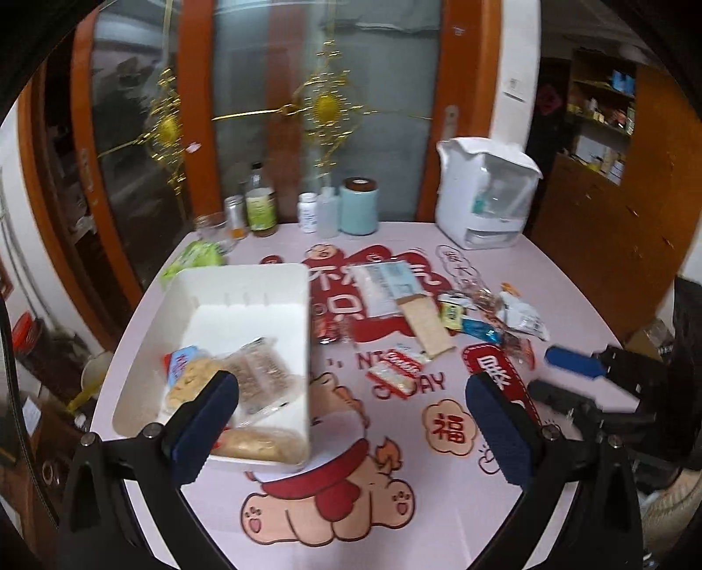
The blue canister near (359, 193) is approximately 91 millimetres in width.
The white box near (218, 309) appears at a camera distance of 467 millimetres.
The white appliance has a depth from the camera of 573 millimetres.
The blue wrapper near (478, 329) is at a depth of 447 millimetres.
